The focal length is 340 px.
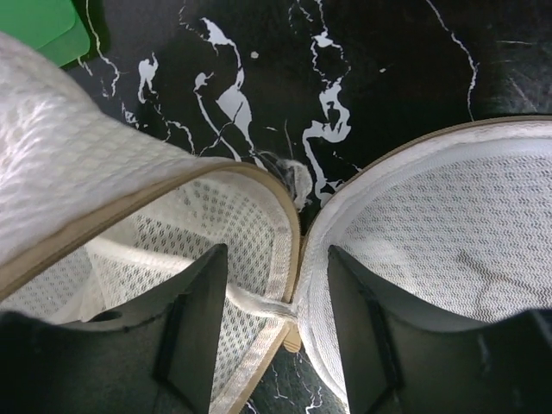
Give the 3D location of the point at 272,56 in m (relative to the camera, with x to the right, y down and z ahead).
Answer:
(-0.003, -0.060, 0.131)

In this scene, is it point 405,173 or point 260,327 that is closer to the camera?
point 405,173

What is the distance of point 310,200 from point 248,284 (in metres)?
0.048

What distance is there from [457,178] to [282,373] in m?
0.149

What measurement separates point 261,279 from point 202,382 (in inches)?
2.19

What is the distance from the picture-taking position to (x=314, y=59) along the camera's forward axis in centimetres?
12.5

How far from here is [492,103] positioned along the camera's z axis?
0.109m

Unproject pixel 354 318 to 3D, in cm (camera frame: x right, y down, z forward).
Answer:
(2.3, 3.2, 10.1)

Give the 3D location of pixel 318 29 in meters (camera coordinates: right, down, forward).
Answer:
(0.014, -0.065, 0.120)

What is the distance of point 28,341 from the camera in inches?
1.53

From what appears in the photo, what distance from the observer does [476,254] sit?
12.9 centimetres

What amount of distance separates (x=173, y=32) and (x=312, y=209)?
96 millimetres

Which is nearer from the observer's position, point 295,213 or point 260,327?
point 295,213

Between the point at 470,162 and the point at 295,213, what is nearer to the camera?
the point at 470,162

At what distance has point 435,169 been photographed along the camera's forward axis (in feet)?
0.397

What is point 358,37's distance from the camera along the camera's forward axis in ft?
0.382

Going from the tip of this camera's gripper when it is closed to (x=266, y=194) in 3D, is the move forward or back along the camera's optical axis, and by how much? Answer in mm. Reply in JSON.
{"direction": "back", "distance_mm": 21}

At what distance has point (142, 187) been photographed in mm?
85

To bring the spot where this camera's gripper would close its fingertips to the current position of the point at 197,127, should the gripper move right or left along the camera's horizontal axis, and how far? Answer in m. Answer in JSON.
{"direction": "left", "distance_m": 0.036}

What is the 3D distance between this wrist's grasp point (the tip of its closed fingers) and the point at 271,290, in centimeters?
1.8

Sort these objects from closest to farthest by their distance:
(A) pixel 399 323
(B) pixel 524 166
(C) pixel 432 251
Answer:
(A) pixel 399 323, (B) pixel 524 166, (C) pixel 432 251

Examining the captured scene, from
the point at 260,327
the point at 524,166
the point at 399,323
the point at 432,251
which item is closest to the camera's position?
the point at 399,323

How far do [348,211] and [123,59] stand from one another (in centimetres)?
12.6

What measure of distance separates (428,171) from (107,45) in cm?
15.4

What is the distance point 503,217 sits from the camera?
0.395 ft

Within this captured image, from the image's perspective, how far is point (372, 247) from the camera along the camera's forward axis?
0.145 metres

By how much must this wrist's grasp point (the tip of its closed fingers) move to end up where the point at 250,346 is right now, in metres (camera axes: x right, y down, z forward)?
(-0.012, 0.045, 0.010)
